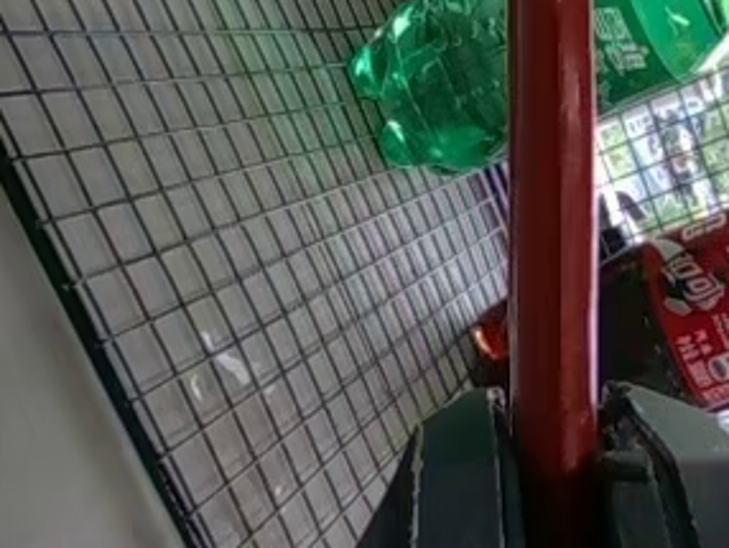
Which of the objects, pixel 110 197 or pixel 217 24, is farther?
pixel 217 24

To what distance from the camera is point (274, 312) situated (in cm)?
24.1

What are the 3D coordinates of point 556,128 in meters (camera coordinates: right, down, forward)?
(0.016, -0.012, 0.083)

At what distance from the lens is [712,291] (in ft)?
1.00

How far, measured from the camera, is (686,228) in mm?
326

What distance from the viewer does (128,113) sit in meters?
0.22

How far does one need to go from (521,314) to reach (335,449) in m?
0.17

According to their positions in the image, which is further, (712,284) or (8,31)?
(712,284)

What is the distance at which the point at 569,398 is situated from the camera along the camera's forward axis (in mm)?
78

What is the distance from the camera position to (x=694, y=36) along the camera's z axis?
0.29m

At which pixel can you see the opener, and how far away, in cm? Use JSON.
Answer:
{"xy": [551, 100], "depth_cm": 8.3}

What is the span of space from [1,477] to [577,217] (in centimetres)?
11.6

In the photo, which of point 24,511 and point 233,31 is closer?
point 24,511

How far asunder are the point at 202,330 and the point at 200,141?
49mm

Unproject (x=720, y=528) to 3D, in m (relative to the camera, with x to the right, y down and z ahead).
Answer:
(0.025, 0.018, 0.067)

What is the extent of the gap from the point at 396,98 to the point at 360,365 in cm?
9.3

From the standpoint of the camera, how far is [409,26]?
316 mm

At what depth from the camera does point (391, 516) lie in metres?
0.07
